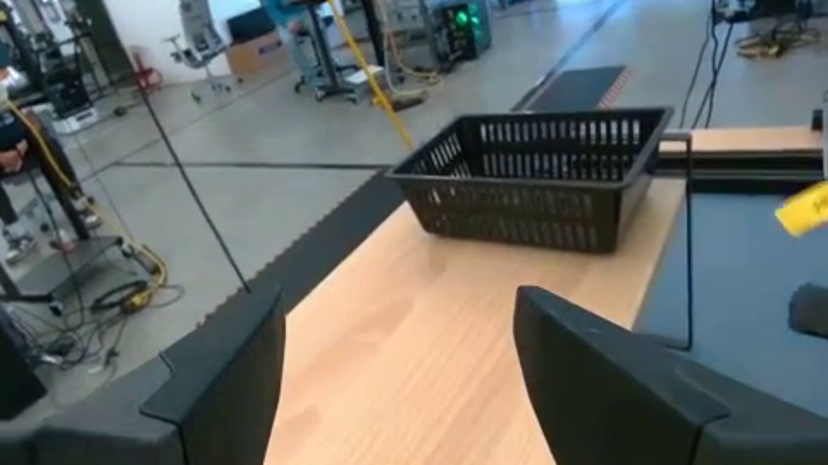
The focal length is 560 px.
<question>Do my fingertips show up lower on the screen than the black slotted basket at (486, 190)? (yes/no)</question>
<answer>yes</answer>
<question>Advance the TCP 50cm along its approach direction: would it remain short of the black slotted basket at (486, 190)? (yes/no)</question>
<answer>no</answer>
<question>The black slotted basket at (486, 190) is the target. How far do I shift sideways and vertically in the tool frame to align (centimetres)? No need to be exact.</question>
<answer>right: 7 / down: 4</answer>
